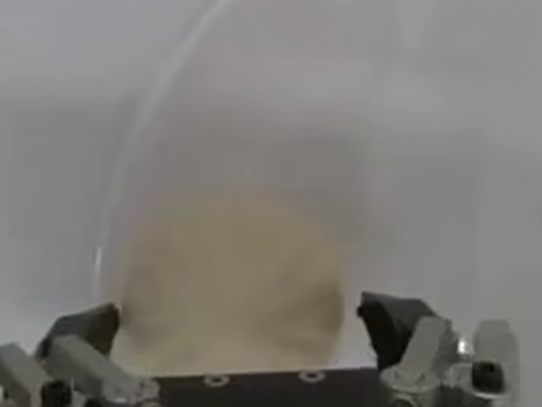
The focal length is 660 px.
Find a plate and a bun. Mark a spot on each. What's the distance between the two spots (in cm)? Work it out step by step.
Plate: pixel (521, 84), depth ≈ 24.4 cm
Bun: pixel (232, 280), depth ≈ 24.3 cm
Gap across the image ≈ 12.9 cm
Depth gap = 24.4 - 24.3 = 0.1 cm
Distance = sqrt(gap across the image^2 + depth gap^2) = sqrt(12.9^2 + 0.1^2) = 12.9 cm
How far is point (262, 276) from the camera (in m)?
0.238
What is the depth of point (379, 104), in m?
0.250
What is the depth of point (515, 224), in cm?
24.8
